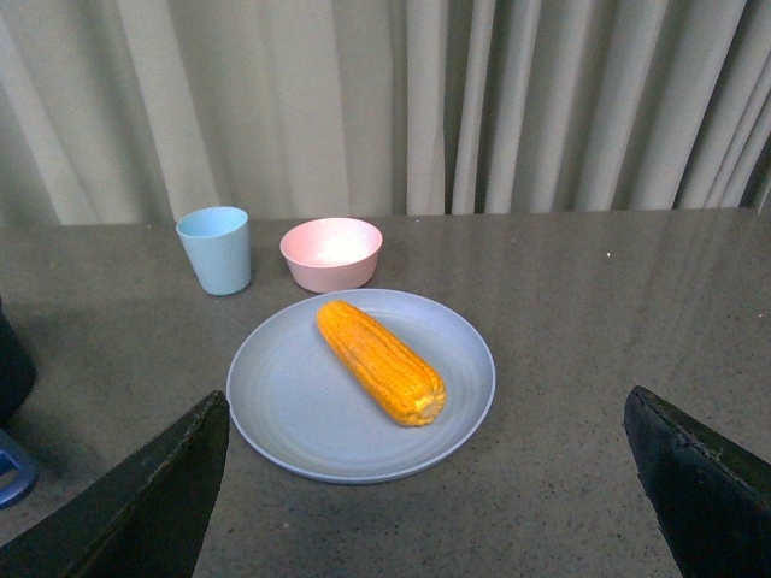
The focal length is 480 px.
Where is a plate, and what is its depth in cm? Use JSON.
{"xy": [304, 412], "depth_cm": 39.7}
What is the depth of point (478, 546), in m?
0.305
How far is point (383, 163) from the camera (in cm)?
69.6
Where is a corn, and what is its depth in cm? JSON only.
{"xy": [389, 370], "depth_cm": 37.9}
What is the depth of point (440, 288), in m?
0.563
